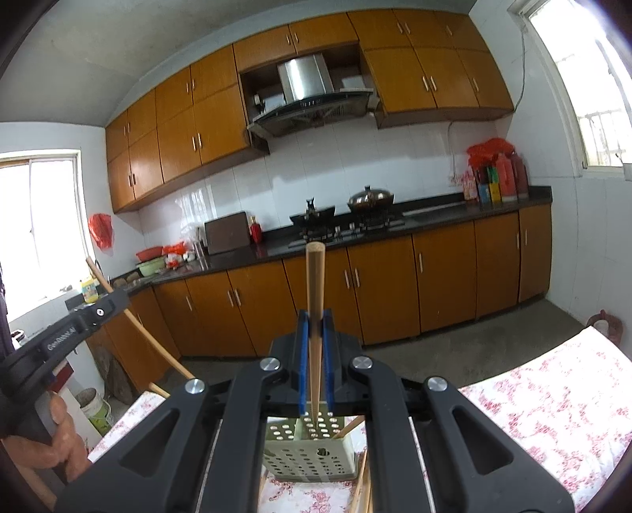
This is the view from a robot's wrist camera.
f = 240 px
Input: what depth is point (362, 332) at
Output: The camera is 1.41 meters from point (362, 332).
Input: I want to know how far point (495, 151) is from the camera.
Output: 1.26 meters, roughly.
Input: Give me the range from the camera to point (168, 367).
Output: About 1.49 meters from the camera.
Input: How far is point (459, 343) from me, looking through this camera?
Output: About 1.21 meters from the camera.
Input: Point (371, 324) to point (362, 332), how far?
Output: They're about 0.08 meters apart.
